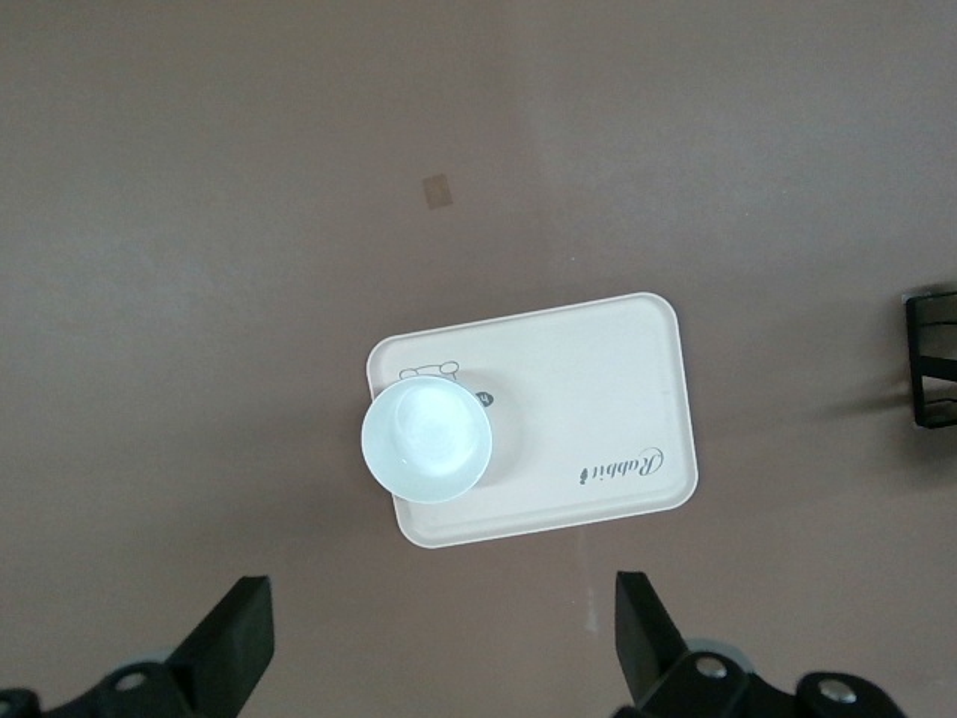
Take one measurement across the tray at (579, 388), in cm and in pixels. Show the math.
True size ≈ 21.9 cm
Edges: (516, 316), (553, 528)
Size in the image = √((553 − 516)² + (528 − 316)²) = 215 px
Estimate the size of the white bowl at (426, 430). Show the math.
True size ≈ 11.8 cm
Edges: (362, 439), (491, 439)
Size in the image = 491 − 362 = 129 px
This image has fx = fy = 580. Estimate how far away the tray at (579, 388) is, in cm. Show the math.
Distance = focal length × true size ÷ size in the image = 580 × 21.9 ÷ 215 = 59.1 cm
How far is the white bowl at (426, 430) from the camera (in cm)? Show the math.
Distance = focal length × true size ÷ size in the image = 580 × 11.8 ÷ 129 = 53.1 cm
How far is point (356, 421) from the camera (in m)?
0.583
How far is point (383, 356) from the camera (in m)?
0.574
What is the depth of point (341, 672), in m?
0.618
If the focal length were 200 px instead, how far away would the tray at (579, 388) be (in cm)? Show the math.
Distance = focal length × true size ÷ size in the image = 200 × 21.9 ÷ 215 = 20.4 cm
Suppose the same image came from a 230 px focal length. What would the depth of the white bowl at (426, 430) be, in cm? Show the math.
Distance = focal length × true size ÷ size in the image = 230 × 11.8 ÷ 129 = 21.0 cm
